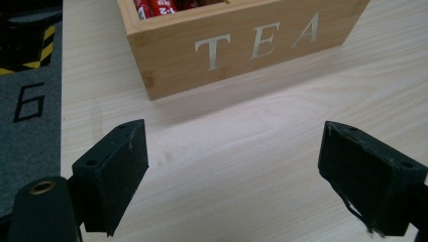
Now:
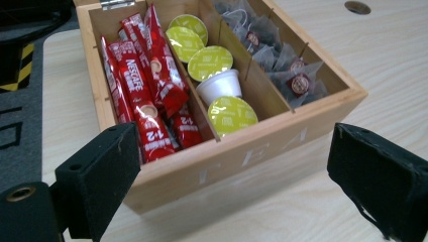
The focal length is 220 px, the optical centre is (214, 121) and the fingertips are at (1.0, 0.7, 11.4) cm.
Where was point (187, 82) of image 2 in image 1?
out of view
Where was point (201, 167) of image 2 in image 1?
[211, 31]
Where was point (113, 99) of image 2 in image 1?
out of view
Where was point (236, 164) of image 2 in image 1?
[246, 50]
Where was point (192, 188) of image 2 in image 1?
[201, 75]
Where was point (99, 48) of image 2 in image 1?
out of view
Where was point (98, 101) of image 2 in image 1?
out of view
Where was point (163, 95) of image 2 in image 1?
out of view
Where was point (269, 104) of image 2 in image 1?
out of view
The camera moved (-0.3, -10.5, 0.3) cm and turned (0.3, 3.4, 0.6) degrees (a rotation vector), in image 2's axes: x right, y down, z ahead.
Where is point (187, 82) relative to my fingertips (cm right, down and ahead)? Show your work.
In image 1: out of view, so can't triangulate
Depth ≈ 19.7 cm
Right of the camera = (x - centre x) · depth / focal length = (187 - 214) · 19.7 / 220 = -2.4 cm
Down from the camera = (y - centre y) · depth / focal length = (82 - 121) · 19.7 / 220 = -3.5 cm
Offset = (right, down, depth) - fingertips = (-2.4, -3.5, 19.7) - (1.0, 0.7, 11.4) = (-3.4, -4.2, 8.3) cm
Is that point where the fingertips would close? no
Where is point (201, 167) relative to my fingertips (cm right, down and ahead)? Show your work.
In image 1: (211, 31)
Lens distortion: small
Without the rotation = (211, 31) rotated by (-0.3, -3.4, -0.6) degrees = (197, 32)
Parallax in y = 32 - 167 = -135 px
Pixels from centre = 32 - 121 = -89 px
Depth = (focal length · move down - pixels from centre · move ahead) / parallax = (220 · (-10.5) - (-89) · 0.3) / (-135) = (-2310 - (-26.7)) / (-135) = -2283.3 / (-135) = 16.9 cm
Right of the camera = (x - centre x) · depth / focal length = (201 - 214) · 16.9 / 220 = -1.0 cm
Down from the camera = (y - centre y) · depth / focal length = (167 - 121) · 16.9 / 220 = 3.5 cm
Offset = (right, down, depth) - fingertips = (-1.0, 3.5, 16.9) - (1.0, 0.7, 11.4) = (-2.0, 2.8, 5.5) cm
Is that point where the fingertips would close? no
